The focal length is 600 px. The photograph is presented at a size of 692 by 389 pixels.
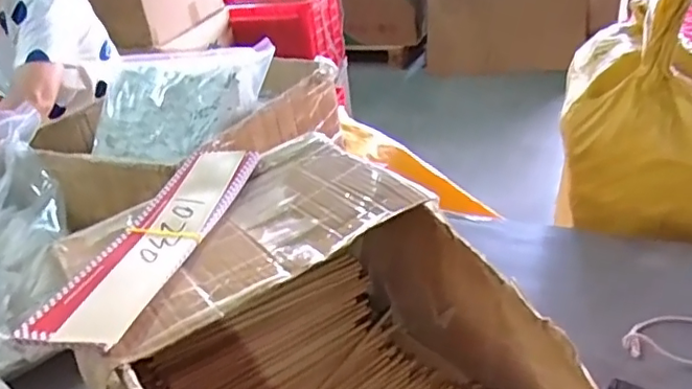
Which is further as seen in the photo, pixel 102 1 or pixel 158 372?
pixel 102 1

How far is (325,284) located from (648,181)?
0.505 m

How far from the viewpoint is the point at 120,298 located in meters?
0.437

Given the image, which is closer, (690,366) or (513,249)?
(690,366)

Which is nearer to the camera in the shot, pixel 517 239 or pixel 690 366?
pixel 690 366

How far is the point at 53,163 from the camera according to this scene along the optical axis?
0.729m

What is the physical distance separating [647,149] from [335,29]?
1970 millimetres

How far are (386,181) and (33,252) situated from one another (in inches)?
18.63

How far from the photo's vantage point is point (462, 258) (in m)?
0.518

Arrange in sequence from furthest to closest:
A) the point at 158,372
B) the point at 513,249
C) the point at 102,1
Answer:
the point at 102,1 > the point at 513,249 > the point at 158,372

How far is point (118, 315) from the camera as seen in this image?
41.9 cm

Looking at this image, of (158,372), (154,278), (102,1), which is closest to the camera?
(154,278)

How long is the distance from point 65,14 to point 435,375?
3.550 feet

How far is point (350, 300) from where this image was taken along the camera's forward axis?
2.157 feet

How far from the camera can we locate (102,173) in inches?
26.75

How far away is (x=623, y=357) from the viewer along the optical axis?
618mm

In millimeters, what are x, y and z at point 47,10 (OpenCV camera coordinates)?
(-581, -357, 1164)

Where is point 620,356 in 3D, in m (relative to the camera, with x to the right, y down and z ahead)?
(0.284, 0.167, 0.619)

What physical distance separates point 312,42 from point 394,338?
6.434 ft

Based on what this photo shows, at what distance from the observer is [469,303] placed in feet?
1.758

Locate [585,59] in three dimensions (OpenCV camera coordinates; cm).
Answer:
(40.9, -23.1, 102.0)

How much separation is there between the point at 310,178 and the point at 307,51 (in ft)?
6.550

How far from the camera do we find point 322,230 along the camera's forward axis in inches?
19.34
